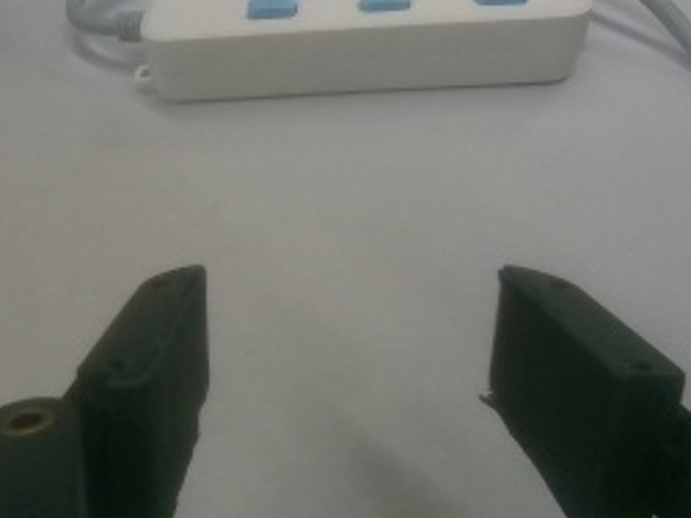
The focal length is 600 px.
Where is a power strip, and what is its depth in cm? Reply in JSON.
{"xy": [375, 15], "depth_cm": 21.8}
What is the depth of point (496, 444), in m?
0.145
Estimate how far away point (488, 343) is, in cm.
16.3
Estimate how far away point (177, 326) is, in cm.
8.2
